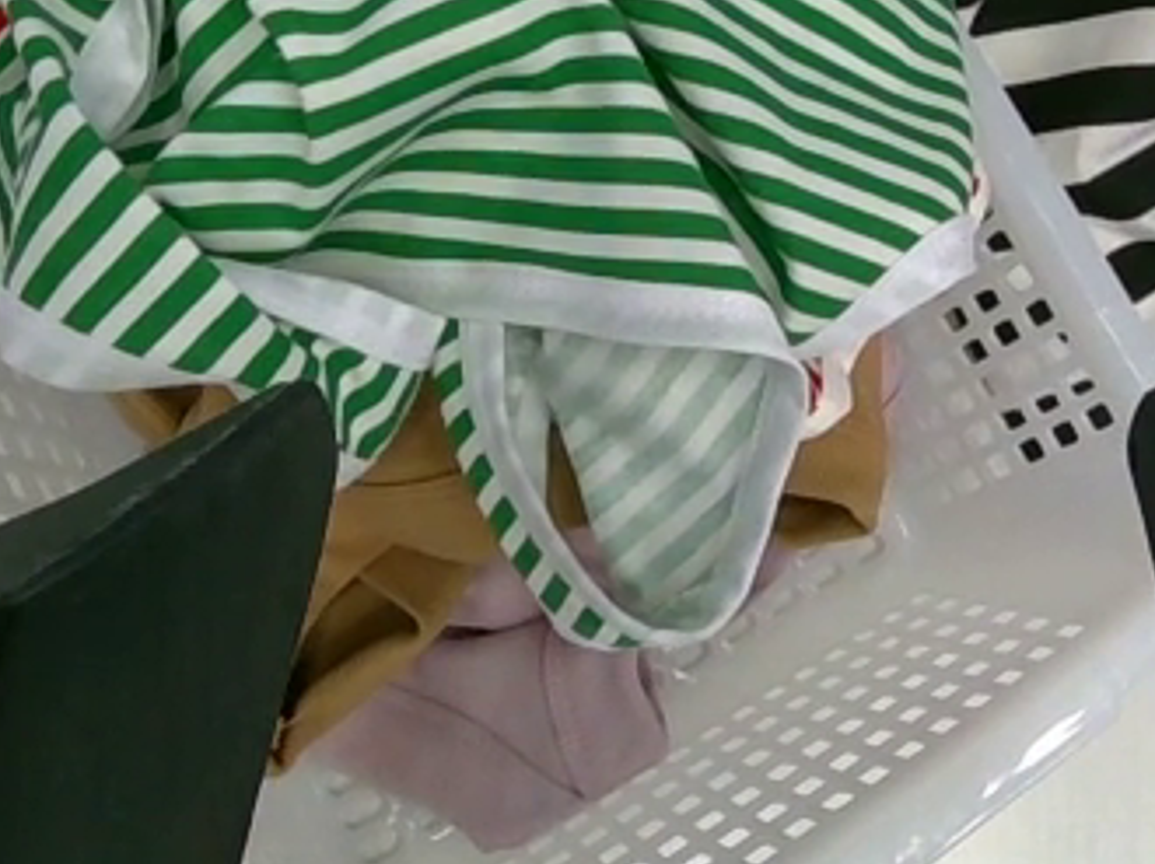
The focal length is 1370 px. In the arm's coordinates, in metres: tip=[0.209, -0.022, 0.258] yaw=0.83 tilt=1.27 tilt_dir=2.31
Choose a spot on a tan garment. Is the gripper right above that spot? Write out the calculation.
Tan garment: at (411, 533)
Spot straight below the gripper: (489, 630)
Error right in the picture ~ -0.023 m
Error up in the picture ~ 0.015 m
Picture right, in the arm's axes = (cos(yaw), sin(yaw)) = (cos(0.83), sin(0.83)) = (0.675, 0.738)
Picture up, in the arm's axes = (-sin(yaw), cos(yaw)) = (-0.738, 0.675)
Move = error right * picture right + error up * picture up = -0.023 * (0.675, 0.738) + 0.015 * (-0.738, 0.675) = (-0.027, -0.007) m
New position = tip + move = (0.209, -0.022) + (-0.027, -0.007) = (0.182, -0.029) m
Length of the move = sqrt((-0.027)**2 + (-0.007)**2) = 0.028 m
Lined up (within 0.02 m)? 0.028 >= 0.02, so no
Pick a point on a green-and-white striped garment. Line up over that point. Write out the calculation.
Green-and-white striped garment: at (481, 33)
Spot straight below the gripper: (489, 630)
Error right in the picture ~ -0.026 m
Error up in the picture ~ 0.095 m
Picture right, in the arm's axes = (cos(yaw), sin(yaw)) = (cos(0.83), sin(0.83)) = (0.675, 0.738)
Picture up, in the arm's axes = (-sin(yaw), cos(yaw)) = (-0.738, 0.675)
Move = error right * picture right + error up * picture up = -0.026 * (0.675, 0.738) + 0.095 * (-0.738, 0.675) = (-0.088, 0.045) m
New position = tip + move = (0.209, -0.022) + (-0.088, 0.045) = (0.121, 0.023) m
Length of the move = sqrt((-0.088)**2 + 0.045**2) = 0.099 m
Lined up before the move (within 0.02 m)? 0.099 >= 0.02, so no
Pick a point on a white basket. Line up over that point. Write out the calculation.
White basket: at (922, 673)
Spot straight below the gripper: (489, 630)
Error right in the picture ~ 0.107 m
Error up in the picture ~ -0.008 m
Picture right, in the arm's axes = (cos(yaw), sin(yaw)) = (cos(0.83), sin(0.83)) = (0.675, 0.738)
Picture up, in the arm's axes = (-sin(yaw), cos(yaw)) = (-0.738, 0.675)
Move = error right * picture right + error up * picture up = 0.107 * (0.675, 0.738) + (-0.008) * (-0.738, 0.675) = (0.078, 0.074) m
New position = tip + move = (0.209, -0.022) + (0.078, 0.074) = (0.287, 0.052) m
Length of the move = sqrt(0.078**2 + 0.074**2) = 0.108 m
Lined up before the move (within 0.02 m)? 0.108 >= 0.02, so no
